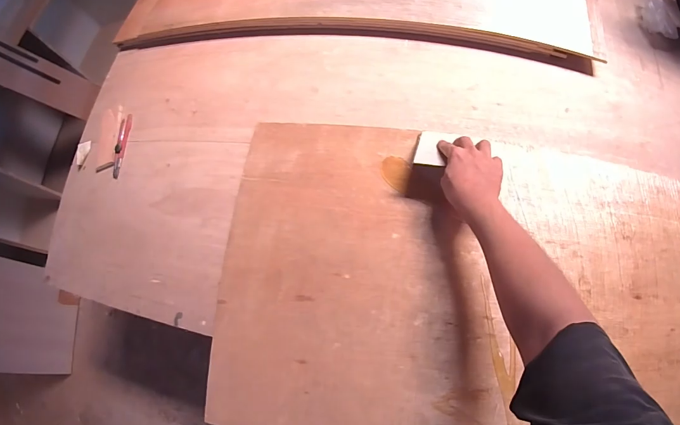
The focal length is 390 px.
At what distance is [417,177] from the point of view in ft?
2.238

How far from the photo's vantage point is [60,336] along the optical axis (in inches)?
64.56

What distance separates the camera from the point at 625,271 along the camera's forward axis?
1.857ft

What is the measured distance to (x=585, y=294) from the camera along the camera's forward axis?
0.575 m

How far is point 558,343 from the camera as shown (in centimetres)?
32.0

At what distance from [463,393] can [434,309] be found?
6.03 inches

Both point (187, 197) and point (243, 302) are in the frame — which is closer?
point (243, 302)

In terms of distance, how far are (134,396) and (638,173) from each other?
6.745ft

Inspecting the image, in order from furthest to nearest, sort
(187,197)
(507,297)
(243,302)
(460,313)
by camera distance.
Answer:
(187,197)
(243,302)
(460,313)
(507,297)

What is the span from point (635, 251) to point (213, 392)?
2.760 feet

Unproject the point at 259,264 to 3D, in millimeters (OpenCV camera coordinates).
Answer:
(-147, 92, 699)

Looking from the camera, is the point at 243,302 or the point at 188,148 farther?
the point at 188,148

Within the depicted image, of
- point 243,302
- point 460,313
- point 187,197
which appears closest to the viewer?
point 460,313

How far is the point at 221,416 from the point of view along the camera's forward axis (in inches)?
24.91

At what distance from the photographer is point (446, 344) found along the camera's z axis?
1.965ft

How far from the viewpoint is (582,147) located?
657 millimetres

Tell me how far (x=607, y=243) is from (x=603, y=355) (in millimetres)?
410

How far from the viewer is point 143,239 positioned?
2.584 feet

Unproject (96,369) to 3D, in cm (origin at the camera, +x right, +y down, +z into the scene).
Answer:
(-127.2, 73.4, 158.9)

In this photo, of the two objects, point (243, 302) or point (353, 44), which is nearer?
point (243, 302)

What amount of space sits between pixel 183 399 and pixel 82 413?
0.726 m

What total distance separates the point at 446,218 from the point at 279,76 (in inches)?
18.91

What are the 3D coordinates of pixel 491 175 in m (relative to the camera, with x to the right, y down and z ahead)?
(0.224, -0.060, 0.554)
